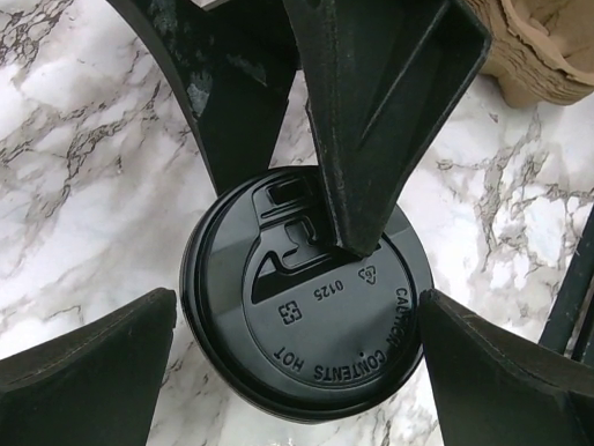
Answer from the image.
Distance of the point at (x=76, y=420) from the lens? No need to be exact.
Maybe 0.09 m.
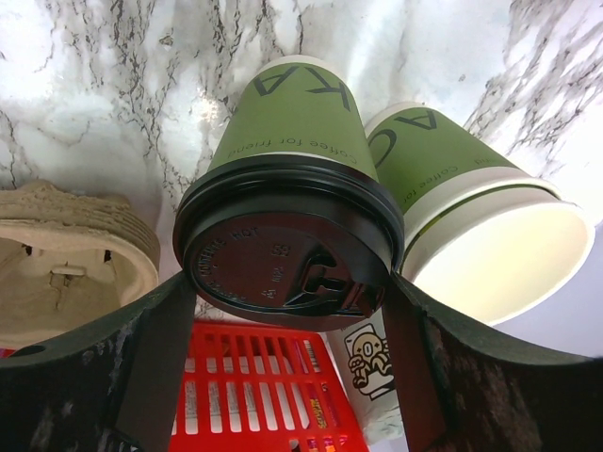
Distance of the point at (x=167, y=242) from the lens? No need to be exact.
Maybe 0.29 m.
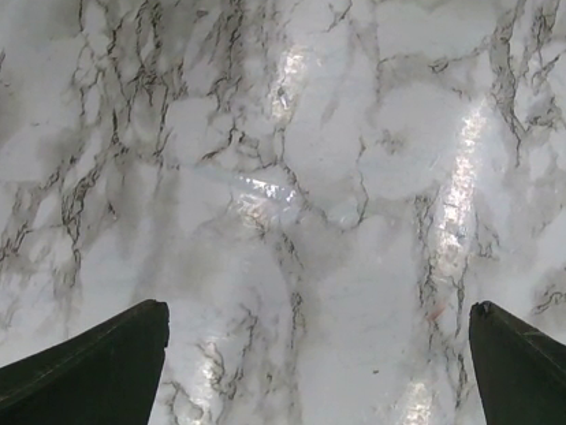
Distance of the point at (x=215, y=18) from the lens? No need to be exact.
Maybe 0.34 m.
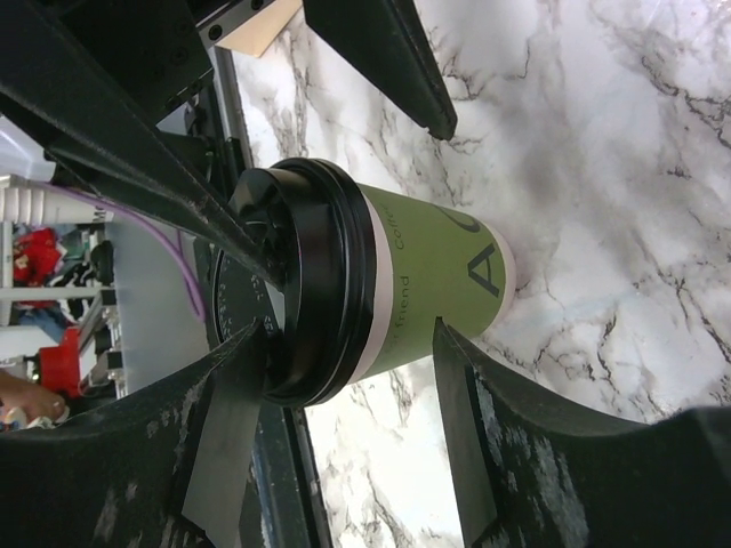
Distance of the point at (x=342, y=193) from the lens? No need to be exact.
Maybe 0.14 m.
